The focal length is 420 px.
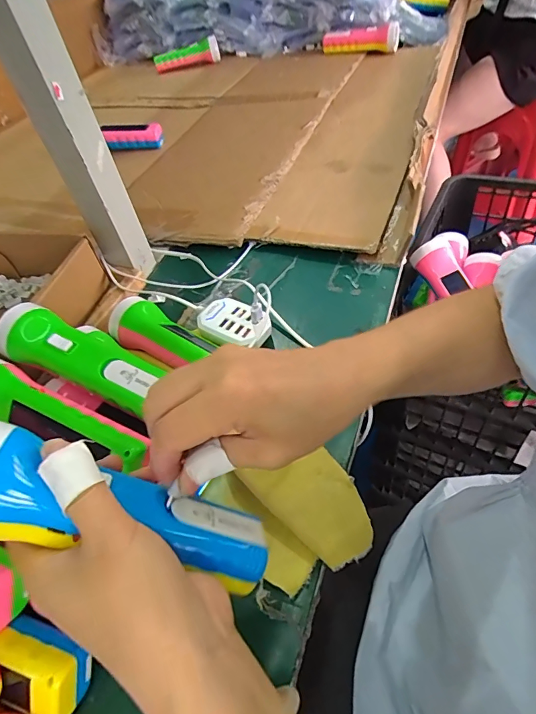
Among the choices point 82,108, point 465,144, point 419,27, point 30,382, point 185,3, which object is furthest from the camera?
point 465,144

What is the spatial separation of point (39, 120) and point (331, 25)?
84.9cm

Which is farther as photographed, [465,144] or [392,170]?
[465,144]

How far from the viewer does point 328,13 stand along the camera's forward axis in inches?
36.49

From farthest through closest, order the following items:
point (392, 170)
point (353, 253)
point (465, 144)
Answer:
point (465, 144), point (392, 170), point (353, 253)

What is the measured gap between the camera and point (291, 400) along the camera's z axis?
0.20 metres

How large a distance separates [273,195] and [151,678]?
567mm

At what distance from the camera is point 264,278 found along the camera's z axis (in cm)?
50.5

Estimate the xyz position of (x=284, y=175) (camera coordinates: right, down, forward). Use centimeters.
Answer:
(2.5, -27.2, 63.4)

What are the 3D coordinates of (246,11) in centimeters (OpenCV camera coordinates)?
(-5.0, -79.6, 97.3)

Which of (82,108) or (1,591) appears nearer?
(1,591)

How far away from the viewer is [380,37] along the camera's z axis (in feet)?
2.98

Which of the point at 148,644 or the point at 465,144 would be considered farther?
the point at 465,144

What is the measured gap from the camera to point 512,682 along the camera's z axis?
27.0 centimetres

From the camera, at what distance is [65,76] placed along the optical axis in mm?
372

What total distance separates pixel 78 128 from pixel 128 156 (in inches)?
16.25

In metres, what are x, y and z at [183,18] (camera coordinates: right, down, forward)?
(-0.208, -0.839, 1.048)

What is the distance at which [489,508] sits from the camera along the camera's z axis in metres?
0.34

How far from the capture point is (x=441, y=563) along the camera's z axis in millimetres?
345

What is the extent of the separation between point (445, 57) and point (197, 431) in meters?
0.91

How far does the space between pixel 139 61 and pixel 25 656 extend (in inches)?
53.23

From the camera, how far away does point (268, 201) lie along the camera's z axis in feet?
1.96

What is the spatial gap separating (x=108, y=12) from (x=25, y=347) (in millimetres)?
1172
